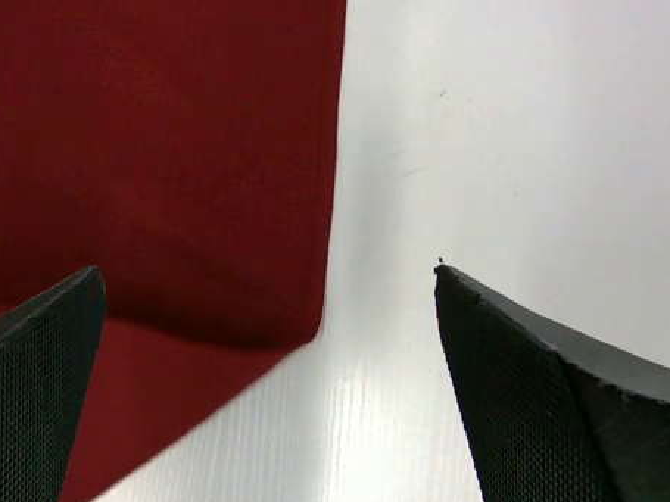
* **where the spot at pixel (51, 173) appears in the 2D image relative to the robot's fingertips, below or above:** above
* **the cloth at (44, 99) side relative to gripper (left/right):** left
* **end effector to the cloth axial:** 7.3 in
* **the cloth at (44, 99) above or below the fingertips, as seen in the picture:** above
